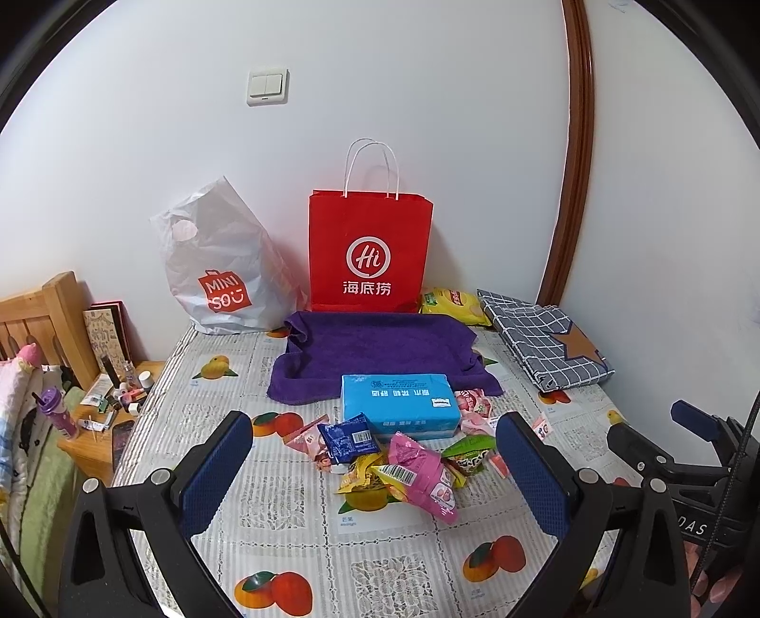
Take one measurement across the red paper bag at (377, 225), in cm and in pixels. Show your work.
Physical size ≈ 22.8 cm
Opposite edges: (308, 225), (430, 226)
Size in pixels = √((430 − 308)² + (226 − 225)²) = 122 px
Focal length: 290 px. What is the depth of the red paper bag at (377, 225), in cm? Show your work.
Distance = focal length × physical size ÷ size in pixels = 290 × 22.8 ÷ 122 = 54.2 cm
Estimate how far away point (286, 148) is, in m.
0.516
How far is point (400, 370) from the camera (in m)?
0.514
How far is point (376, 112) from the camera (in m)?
0.504
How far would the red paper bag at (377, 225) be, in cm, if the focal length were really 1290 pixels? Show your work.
Distance = focal length × physical size ÷ size in pixels = 1290 × 22.8 ÷ 122 = 241.1 cm
